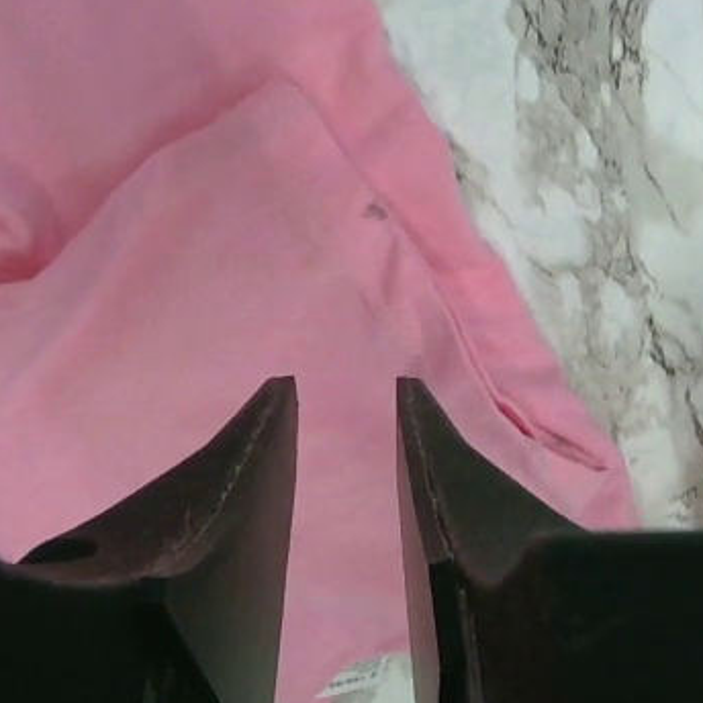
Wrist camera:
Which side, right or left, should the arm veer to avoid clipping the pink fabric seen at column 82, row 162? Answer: right
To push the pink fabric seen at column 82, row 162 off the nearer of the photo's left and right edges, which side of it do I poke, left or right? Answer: right
